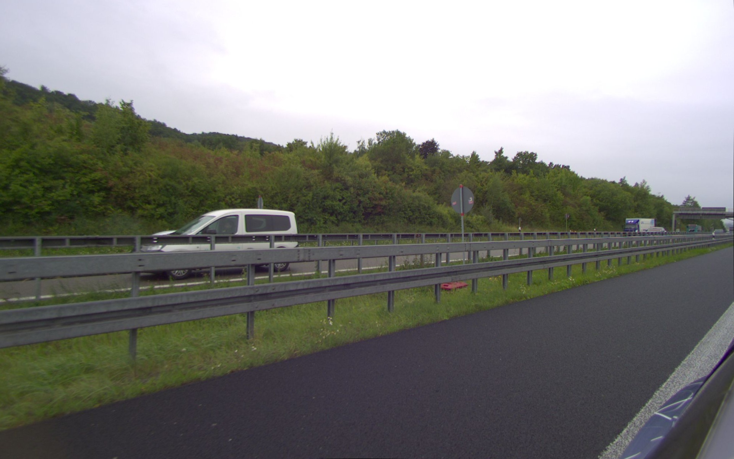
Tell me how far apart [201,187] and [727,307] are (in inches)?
848

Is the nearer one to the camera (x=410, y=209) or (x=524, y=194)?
(x=410, y=209)

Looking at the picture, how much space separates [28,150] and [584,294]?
2106cm

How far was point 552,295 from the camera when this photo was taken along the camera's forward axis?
332 inches

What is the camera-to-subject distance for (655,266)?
607 inches

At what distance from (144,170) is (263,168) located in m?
7.69

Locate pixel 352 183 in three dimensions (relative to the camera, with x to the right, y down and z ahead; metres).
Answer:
(-0.72, -2.94, 27.48)

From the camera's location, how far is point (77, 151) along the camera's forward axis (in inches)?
694

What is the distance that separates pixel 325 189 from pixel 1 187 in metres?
16.0

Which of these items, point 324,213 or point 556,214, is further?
point 556,214

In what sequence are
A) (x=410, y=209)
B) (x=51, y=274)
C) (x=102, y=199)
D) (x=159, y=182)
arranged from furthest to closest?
(x=410, y=209)
(x=159, y=182)
(x=102, y=199)
(x=51, y=274)

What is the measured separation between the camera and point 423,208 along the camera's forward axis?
108 feet

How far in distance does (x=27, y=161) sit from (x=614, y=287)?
2225 cm

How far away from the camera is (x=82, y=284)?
6162 mm

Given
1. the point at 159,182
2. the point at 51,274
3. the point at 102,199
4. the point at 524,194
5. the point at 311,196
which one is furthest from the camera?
the point at 524,194

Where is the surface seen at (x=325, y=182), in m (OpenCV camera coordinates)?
(-2.55, -2.86, 26.26)

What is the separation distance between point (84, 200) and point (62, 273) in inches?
682

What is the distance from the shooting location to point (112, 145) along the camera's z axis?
2163 cm

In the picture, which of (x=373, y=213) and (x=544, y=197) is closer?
(x=373, y=213)

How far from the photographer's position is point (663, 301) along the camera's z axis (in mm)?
7651

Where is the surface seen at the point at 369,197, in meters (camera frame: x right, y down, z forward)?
(0.58, -2.01, 28.90)

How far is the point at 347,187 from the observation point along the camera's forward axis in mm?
27913

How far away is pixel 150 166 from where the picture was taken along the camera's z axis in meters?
19.6
